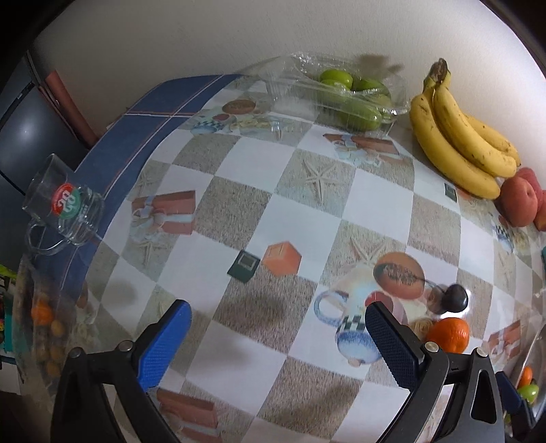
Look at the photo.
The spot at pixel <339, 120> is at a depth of 0.23 m.
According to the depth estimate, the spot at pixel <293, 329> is 0.15 m from the camera.
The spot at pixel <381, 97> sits 0.19 m from the camera.
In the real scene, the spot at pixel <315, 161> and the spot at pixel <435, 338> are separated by 0.20 m, point to point.
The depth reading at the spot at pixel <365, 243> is 0.17 m.
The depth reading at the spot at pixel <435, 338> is 0.11 m.
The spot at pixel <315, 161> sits 0.20 m from the camera.
